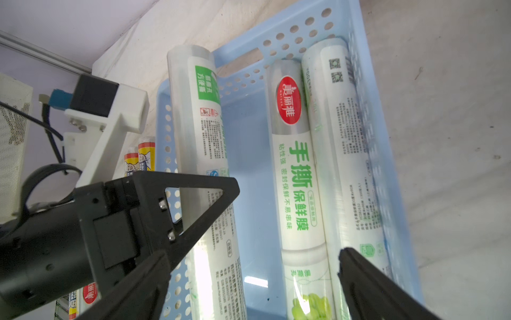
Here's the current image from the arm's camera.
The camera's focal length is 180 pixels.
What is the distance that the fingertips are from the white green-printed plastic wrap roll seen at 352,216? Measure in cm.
10.2 cm
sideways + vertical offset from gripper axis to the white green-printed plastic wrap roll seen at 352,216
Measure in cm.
right 8.4 cm and down 2.2 cm
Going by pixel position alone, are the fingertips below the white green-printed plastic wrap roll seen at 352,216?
yes
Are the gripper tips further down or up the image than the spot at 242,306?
up
